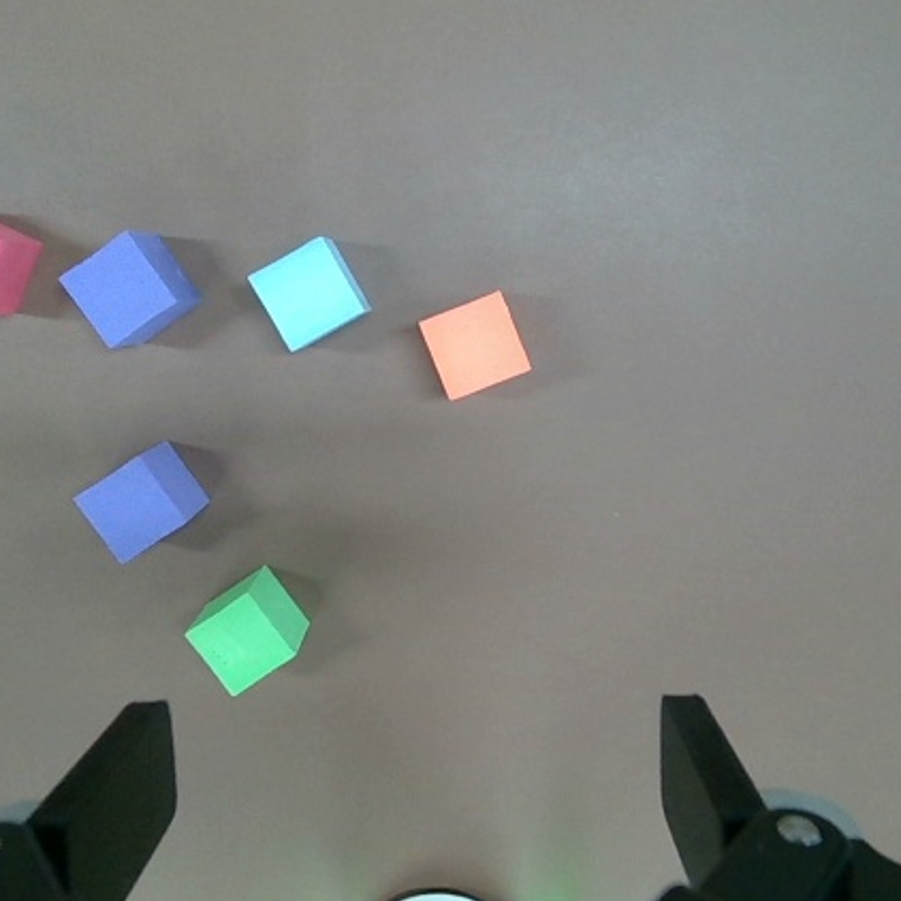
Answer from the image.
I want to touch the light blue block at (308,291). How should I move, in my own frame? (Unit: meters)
left: 0.099 / up: 0.095 / forward: 0.427
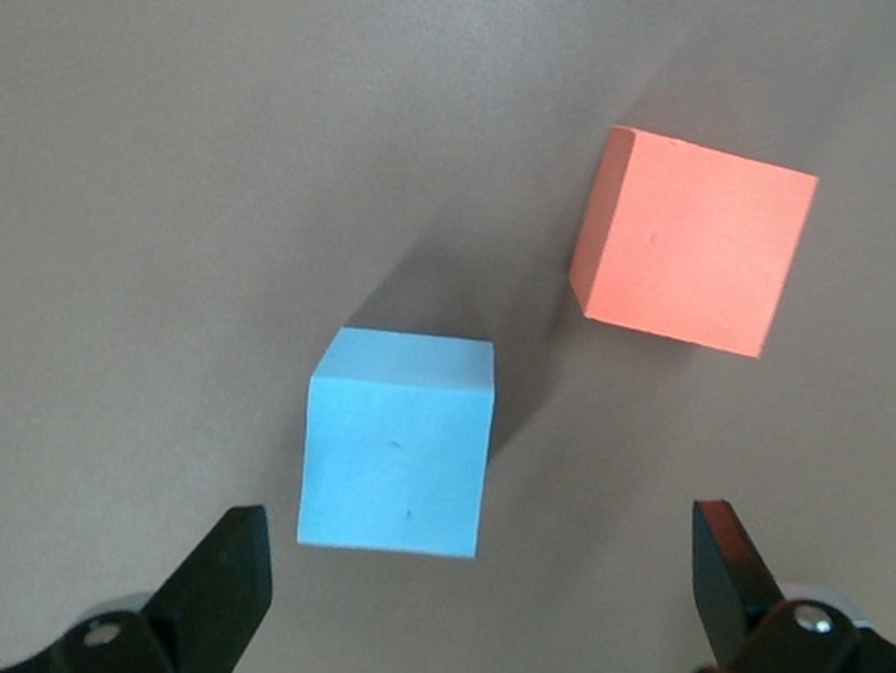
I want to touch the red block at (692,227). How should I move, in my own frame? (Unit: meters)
right: 0.063 / up: 0.060 / forward: 0.070
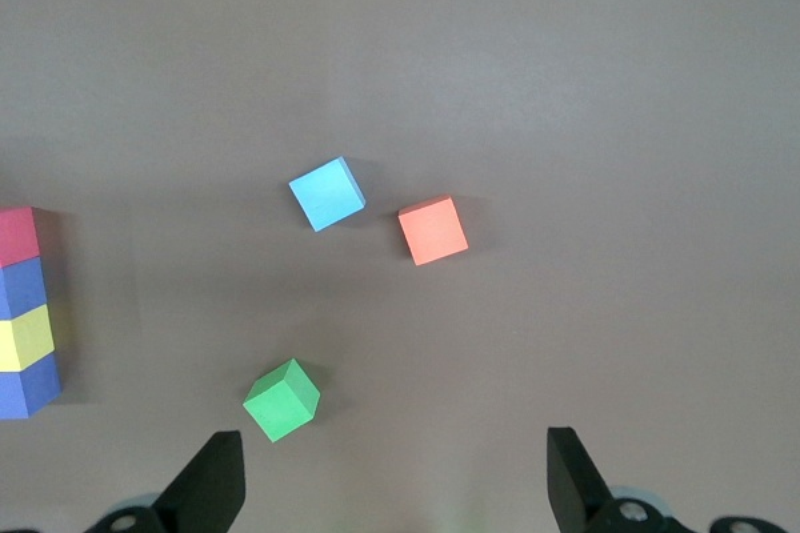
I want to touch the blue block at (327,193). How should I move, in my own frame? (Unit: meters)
left: 0.096 / up: 0.074 / forward: 0.406
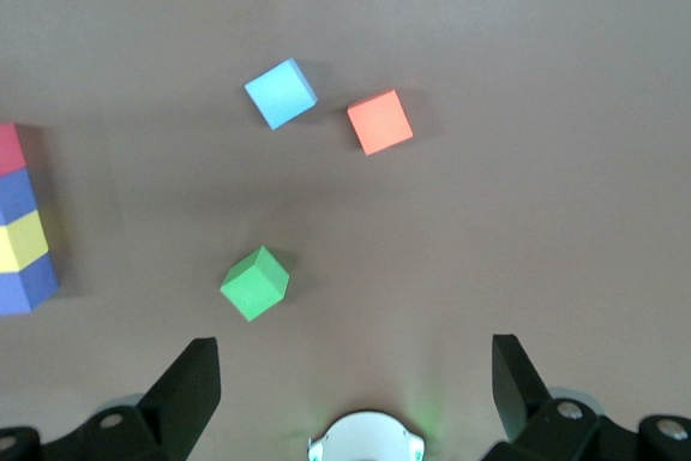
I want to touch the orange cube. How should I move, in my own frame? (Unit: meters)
right: 0.006 / up: 0.077 / forward: 0.409
